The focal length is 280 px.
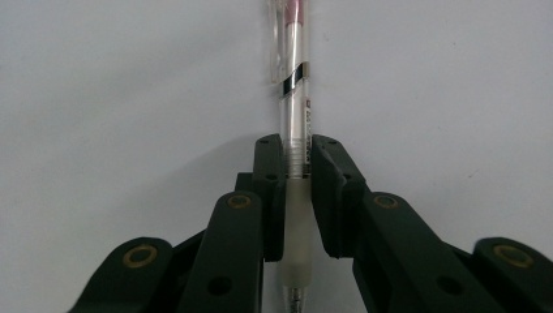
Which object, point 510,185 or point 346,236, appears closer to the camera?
point 346,236

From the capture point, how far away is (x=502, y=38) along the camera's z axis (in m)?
0.114

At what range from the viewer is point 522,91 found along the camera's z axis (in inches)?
4.43

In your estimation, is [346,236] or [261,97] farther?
[261,97]

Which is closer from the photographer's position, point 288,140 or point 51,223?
point 288,140

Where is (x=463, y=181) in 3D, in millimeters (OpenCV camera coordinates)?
(74, 10, 111)

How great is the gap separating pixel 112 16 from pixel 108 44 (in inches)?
0.48

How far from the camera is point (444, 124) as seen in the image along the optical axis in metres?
0.112

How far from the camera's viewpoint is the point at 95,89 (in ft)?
0.376

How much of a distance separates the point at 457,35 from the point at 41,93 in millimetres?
171

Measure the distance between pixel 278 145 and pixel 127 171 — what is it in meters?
0.065

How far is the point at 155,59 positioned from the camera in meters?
0.115

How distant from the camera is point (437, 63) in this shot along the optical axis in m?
0.114

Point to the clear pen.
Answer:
[294,111]

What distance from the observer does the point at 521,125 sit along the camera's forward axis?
11.2 centimetres

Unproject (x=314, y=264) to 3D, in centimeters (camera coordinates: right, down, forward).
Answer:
(1.5, 4.1, 10.9)

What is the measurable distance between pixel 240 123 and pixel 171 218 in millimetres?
47

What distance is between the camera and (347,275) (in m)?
0.110
